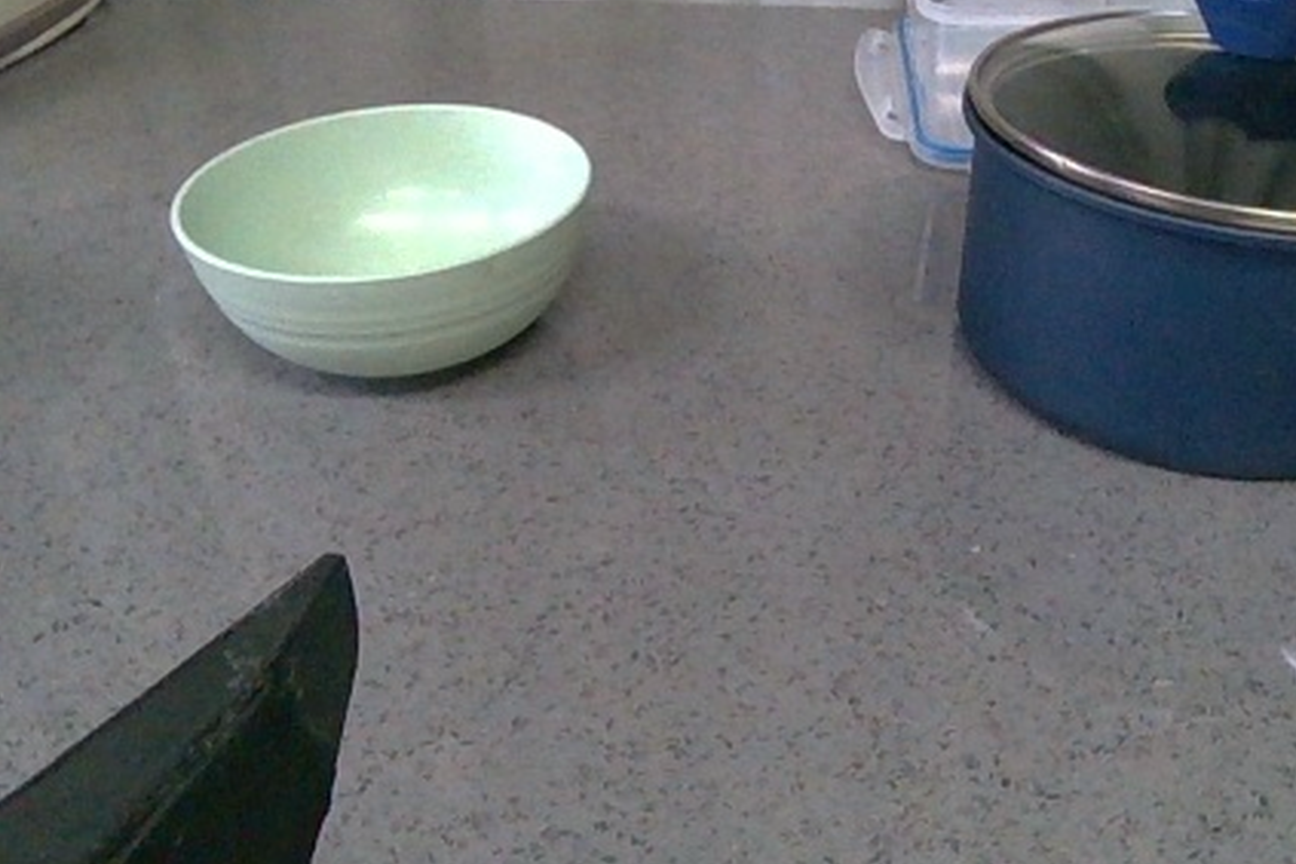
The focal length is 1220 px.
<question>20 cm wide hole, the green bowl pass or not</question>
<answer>Yes</answer>
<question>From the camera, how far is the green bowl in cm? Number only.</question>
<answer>45.2</answer>
